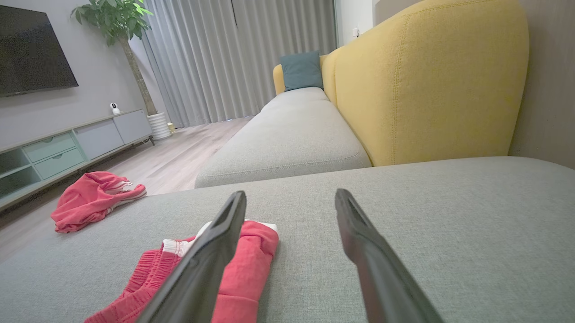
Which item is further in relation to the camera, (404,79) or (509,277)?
(404,79)

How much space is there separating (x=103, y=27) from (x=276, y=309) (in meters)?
3.78

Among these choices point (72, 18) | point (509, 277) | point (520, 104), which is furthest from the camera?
point (72, 18)

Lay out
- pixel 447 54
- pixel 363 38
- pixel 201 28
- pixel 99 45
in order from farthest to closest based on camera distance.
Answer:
pixel 201 28 → pixel 99 45 → pixel 363 38 → pixel 447 54

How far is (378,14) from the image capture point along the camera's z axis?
4.686 feet

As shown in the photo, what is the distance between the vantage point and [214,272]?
0.242 feet

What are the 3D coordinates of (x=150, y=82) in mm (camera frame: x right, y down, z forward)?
(-2202, -1558, 3487)

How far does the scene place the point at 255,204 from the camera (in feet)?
1.24

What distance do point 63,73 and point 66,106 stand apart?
334 millimetres

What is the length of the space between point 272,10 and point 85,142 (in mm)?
2932

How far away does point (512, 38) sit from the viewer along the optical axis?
416 mm

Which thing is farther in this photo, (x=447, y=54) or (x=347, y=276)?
(x=447, y=54)

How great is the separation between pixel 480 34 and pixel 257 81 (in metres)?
3.53

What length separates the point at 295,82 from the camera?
2595mm

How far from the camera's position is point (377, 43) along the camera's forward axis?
1.840ft

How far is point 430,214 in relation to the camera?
11.04 inches

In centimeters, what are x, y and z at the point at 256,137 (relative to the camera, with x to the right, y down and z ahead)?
(-12.1, -16.0, 85.2)

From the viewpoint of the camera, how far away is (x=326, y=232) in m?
0.28

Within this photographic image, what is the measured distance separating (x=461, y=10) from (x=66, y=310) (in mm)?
800

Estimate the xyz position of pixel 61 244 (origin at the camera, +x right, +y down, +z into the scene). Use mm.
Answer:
(-418, 120, 390)

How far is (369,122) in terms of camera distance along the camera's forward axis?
662 millimetres

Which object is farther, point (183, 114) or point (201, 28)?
point (183, 114)

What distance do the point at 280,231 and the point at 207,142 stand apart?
2.54m
